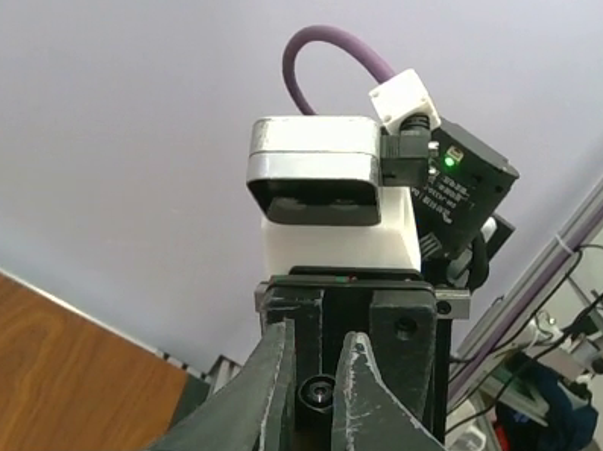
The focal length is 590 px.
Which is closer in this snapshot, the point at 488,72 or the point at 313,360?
the point at 313,360

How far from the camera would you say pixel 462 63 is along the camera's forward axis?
0.709 m

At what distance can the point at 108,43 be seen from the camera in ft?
2.402

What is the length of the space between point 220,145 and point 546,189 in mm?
424

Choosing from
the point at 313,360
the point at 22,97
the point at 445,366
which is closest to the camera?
the point at 313,360

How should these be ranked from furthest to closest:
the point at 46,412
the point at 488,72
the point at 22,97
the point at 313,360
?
the point at 22,97 → the point at 488,72 → the point at 46,412 → the point at 313,360

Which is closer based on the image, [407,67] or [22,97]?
[407,67]

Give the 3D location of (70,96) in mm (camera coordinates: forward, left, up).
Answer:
(757, 282, 158)

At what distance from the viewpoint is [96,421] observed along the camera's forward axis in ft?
2.135

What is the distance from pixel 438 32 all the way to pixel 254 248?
0.362 metres

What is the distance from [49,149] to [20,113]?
0.054 m

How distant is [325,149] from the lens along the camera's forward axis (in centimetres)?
18.5

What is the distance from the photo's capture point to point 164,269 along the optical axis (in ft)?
2.717

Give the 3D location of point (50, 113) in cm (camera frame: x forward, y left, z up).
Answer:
(76.5, 30.9, 13.9)

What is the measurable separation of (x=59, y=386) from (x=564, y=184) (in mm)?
656

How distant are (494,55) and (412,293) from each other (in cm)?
58.3

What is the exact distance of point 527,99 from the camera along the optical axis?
0.716 meters

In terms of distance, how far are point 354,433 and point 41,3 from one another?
767 mm

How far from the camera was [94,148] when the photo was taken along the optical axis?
30.59 inches

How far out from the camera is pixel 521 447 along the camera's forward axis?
53.74 inches

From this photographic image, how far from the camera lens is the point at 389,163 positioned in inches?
7.45

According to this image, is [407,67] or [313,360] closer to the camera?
[313,360]

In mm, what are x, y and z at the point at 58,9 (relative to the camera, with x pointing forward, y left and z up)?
(724, 283, 252)
